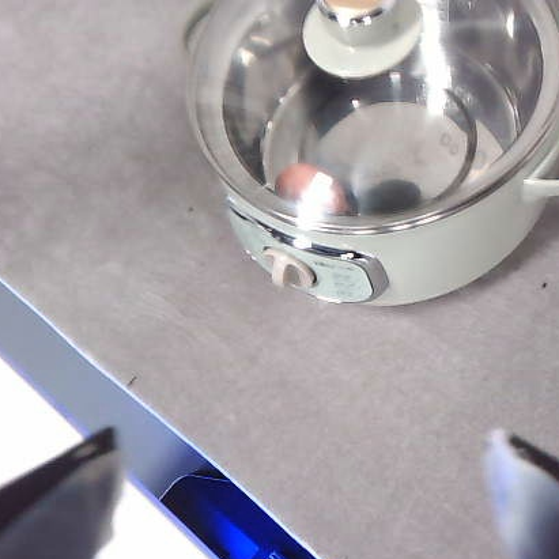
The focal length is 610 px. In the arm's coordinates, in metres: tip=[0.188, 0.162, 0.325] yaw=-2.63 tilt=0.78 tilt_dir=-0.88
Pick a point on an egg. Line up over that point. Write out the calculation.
Egg: at (306, 185)
Going straight down, the gripper lands at: (379, 535)
Error right in the image ≈ -0.041 m
Error up in the image ≈ 0.244 m
Image right, in the arm's axes = (cos(yaw), sin(yaw)) = (cos(-2.63), sin(-2.63)) = (-0.872, -0.490)
Image up, in the arm's axes = (-sin(yaw), cos(yaw)) = (0.490, -0.872)
Move = error right · image right + error up · image up = -0.041 · (-0.872, -0.490) + 0.244 · (0.490, -0.872) = (0.155, -0.193) m
Target = tip + move = (0.188, 0.162) + (0.155, -0.193) = (0.343, -0.031) m
Length of the move = √(0.155² + (-0.193)²) = 0.248 m
Lined up before the move (within 0.02 m)? 0.248 ≥ 0.02, so no
